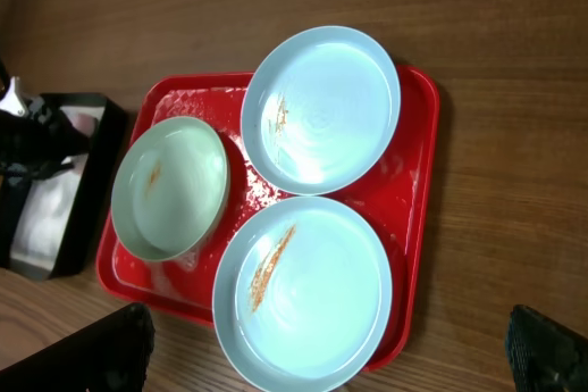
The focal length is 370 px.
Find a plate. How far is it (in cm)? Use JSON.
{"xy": [321, 107], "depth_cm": 41.0}
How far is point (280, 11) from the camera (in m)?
0.489
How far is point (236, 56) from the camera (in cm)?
49.8
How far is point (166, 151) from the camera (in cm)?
49.2
